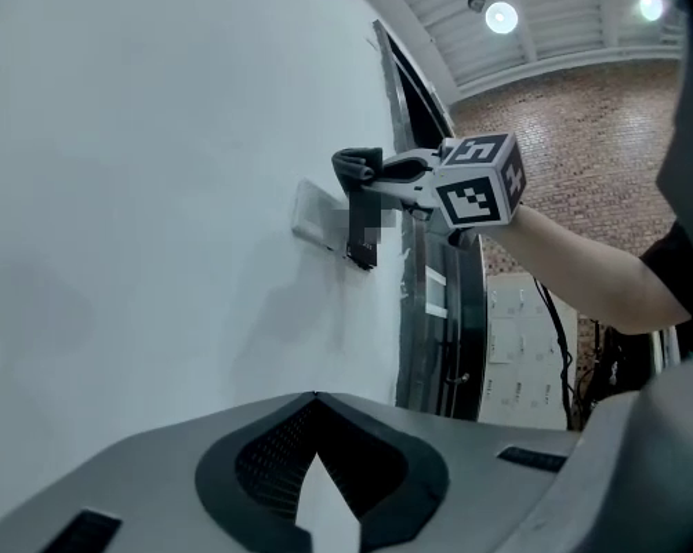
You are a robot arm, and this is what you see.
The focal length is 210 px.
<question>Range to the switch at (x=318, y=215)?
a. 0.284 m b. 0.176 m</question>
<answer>a</answer>
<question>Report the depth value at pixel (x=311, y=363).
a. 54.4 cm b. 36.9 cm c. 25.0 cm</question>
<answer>c</answer>
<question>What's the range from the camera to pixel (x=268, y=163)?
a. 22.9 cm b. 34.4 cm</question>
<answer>a</answer>
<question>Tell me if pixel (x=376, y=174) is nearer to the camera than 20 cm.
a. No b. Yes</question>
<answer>a</answer>
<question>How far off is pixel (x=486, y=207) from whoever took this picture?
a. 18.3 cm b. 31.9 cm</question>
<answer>a</answer>
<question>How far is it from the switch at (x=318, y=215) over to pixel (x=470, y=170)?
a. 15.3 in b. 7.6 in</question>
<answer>b</answer>
